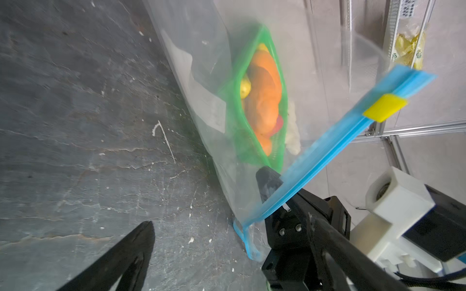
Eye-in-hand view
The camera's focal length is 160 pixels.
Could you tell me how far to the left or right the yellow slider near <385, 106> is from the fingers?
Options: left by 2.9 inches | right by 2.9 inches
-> right by 2.9 inches
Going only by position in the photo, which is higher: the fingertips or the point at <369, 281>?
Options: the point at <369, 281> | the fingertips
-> the fingertips
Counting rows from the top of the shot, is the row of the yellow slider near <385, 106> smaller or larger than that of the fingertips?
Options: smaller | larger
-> smaller
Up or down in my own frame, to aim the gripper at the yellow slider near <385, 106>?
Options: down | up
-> up
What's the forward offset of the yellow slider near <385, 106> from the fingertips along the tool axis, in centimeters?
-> 1.6 centimeters
